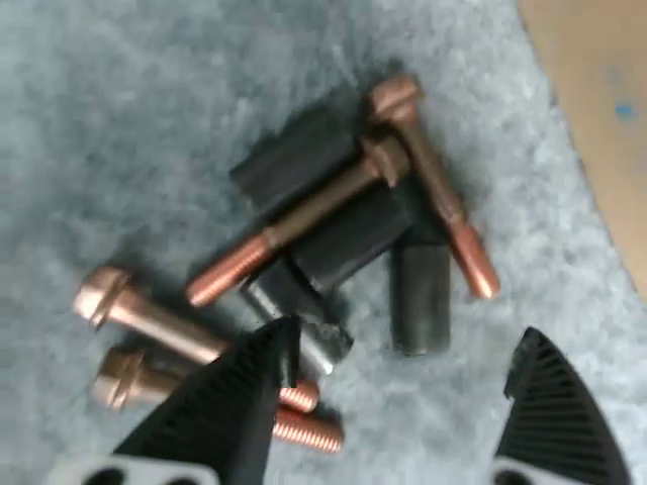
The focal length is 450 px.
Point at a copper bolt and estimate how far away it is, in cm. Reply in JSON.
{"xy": [394, 98], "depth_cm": 12.8}
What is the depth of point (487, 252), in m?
0.15
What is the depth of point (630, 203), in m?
0.14
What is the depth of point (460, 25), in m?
0.14
